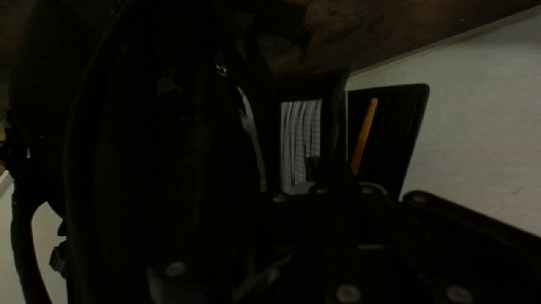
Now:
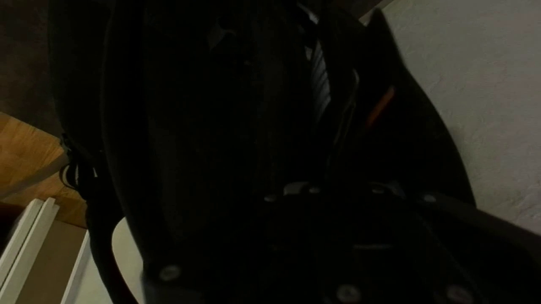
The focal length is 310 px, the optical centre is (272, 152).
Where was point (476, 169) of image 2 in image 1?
hidden
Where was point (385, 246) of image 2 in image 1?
on the gripper
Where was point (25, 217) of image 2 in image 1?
out of view
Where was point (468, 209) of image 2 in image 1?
on the gripper
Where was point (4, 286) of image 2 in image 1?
out of view
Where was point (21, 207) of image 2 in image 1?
out of view
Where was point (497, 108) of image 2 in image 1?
hidden
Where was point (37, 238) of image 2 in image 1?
out of view
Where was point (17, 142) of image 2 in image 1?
out of view
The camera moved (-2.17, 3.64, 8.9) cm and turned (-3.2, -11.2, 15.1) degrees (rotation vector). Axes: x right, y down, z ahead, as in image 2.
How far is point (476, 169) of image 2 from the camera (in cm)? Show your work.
Same point in image 1: hidden, so can't triangulate
Estimated depth ≈ 24.6 cm
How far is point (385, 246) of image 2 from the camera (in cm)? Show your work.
Same point in image 1: it moves with the camera, so can't triangulate
Estimated depth ≈ 9.8 cm
